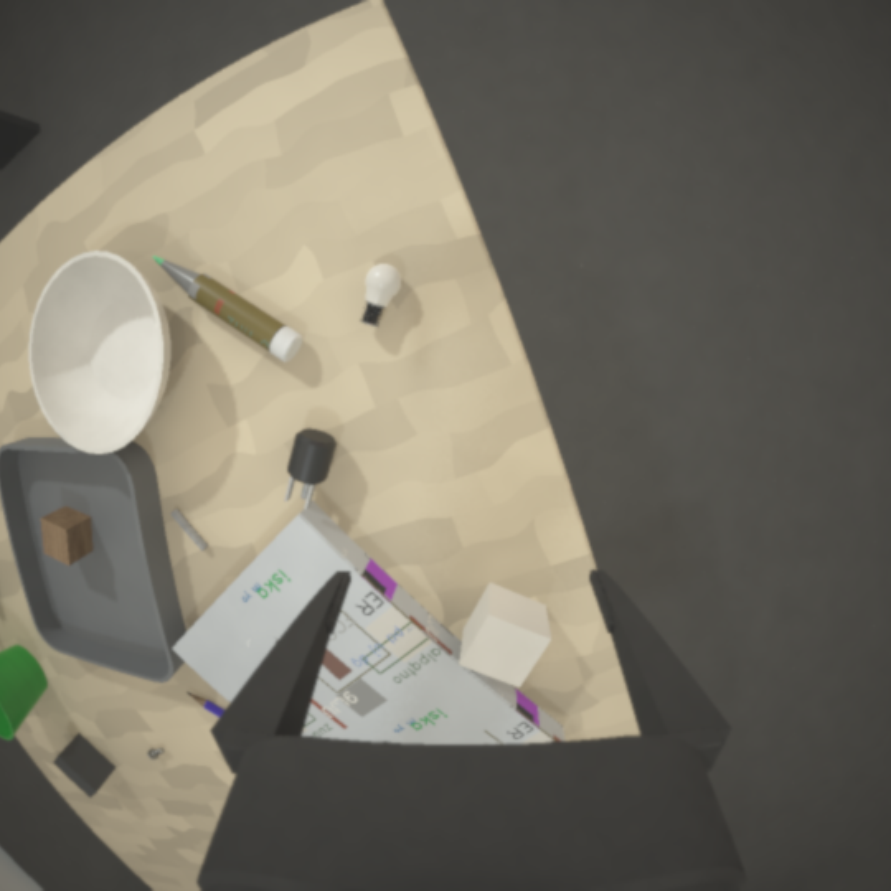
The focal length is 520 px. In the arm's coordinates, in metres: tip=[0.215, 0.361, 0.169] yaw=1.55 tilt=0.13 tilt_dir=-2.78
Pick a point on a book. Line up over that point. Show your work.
Book: pixel (367, 655)
Where the gripper would land: (479, 484)
Gap right in the image ≈ -0.069 m
Gap up in the image ≈ -0.106 m
Image right, in the arm's axes = (cos(yaw), sin(yaw)) = (cos(1.55), sin(1.55)) = (0.021, 1.000)
Image up, in the arm's axes = (-sin(yaw), cos(yaw)) = (-1.000, 0.021)
Move = gap right × image right + gap up × image up = -0.069 × (0.021, 1.000) + (-0.106) × (-1.000, 0.021) = (0.105, -0.071) m
Target = tip + move = (0.215, 0.361) + (0.105, -0.071) = (0.320, 0.290) m
Length of the move = √(0.105² + (-0.071)²) = 0.127 m
Lined up before moving (within 0.02 m)? 0.127 ≥ 0.02, so no
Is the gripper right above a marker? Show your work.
Marker: pixel (235, 311)
Where the gripper would land: (479, 484)
Gap right in the image ≈ -0.136 m
Gap up in the image ≈ 0.103 m
Image right, in the arm's axes = (cos(yaw), sin(yaw)) = (cos(1.55), sin(1.55)) = (0.021, 1.000)
Image up, in the arm's axes = (-sin(yaw), cos(yaw)) = (-1.000, 0.021)
Move = gap right × image right + gap up × image up = -0.136 × (0.021, 1.000) + 0.103 × (-1.000, 0.021) = (-0.106, -0.134) m
Target = tip + move = (0.215, 0.361) + (-0.106, -0.134) = (0.109, 0.227) m
Length of the move = √((-0.106)² + (-0.134)²) = 0.171 m
Lined up (within 0.02 m)? 0.171 ≥ 0.02, so no
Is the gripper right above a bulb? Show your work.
Bulb: pixel (380, 292)
Where the gripper would land: (479, 484)
Gap right in the image ≈ -0.051 m
Gap up in the image ≈ 0.107 m
Image right, in the arm's axes = (cos(yaw), sin(yaw)) = (cos(1.55), sin(1.55)) = (0.021, 1.000)
Image up, in the arm's axes = (-sin(yaw), cos(yaw)) = (-1.000, 0.021)
Move = gap right × image right + gap up × image up = -0.051 × (0.021, 1.000) + 0.107 × (-1.000, 0.021) = (-0.108, -0.049) m
Target = tip + move = (0.215, 0.361) + (-0.108, -0.049) = (0.107, 0.312) m
Length of the move = √((-0.108)² + (-0.049)²) = 0.119 m
Lined up (within 0.02 m)? 0.119 ≥ 0.02, so no
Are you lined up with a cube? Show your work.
Cube: pixel (66, 535)
Where the gripper would land: (479, 484)
Gap right in the image ≈ -0.292 m
Gap up in the image ≈ -0.037 m
Image right, in the arm's axes = (cos(yaw), sin(yaw)) = (cos(1.55), sin(1.55)) = (0.021, 1.000)
Image up, in the arm's axes = (-sin(yaw), cos(yaw)) = (-1.000, 0.021)
Move = gap right × image right + gap up × image up = -0.292 × (0.021, 1.000) + (-0.037) × (-1.000, 0.021) = (0.031, -0.293) m
Target = tip + move = (0.215, 0.361) + (0.031, -0.293) = (0.246, 0.068) m
Length of the move = √(0.031² + (-0.293)²) = 0.295 m
Lined up (within 0.02 m)? 0.295 ≥ 0.02, so no
